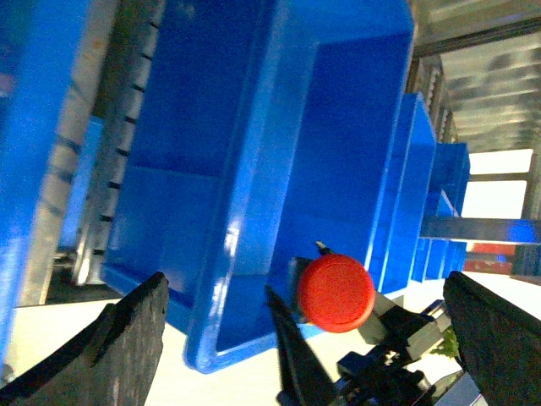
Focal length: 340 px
- lateral correction for the red cap: right
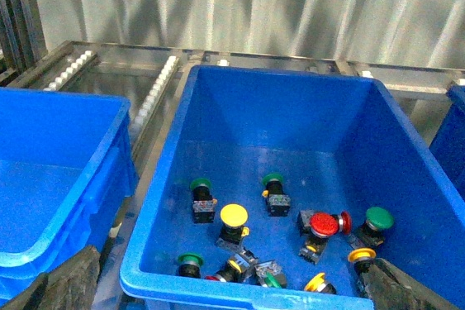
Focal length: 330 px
- lateral correction for the yellow cap located at (234,216): right
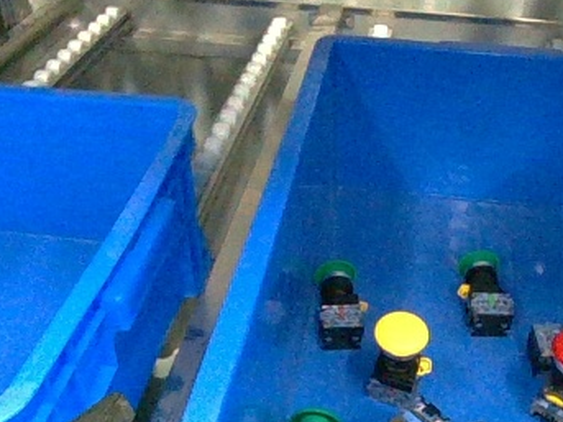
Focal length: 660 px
- lateral correction for the yellow cap located at (402,332): right
